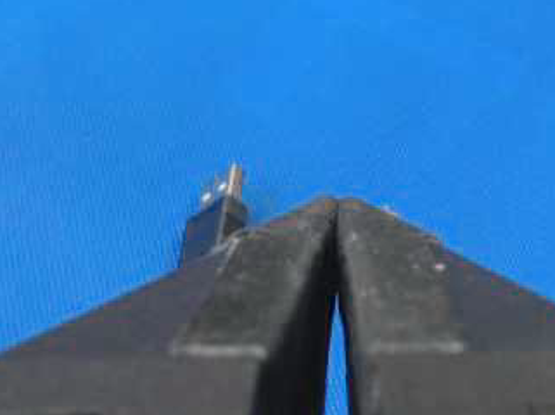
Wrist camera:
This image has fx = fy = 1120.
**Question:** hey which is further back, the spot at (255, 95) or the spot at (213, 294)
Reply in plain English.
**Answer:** That's the spot at (255, 95).

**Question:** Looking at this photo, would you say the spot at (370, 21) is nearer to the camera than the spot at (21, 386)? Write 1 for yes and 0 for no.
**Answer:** 0

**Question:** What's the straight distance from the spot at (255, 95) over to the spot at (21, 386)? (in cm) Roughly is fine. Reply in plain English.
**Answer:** Roughly 23 cm.

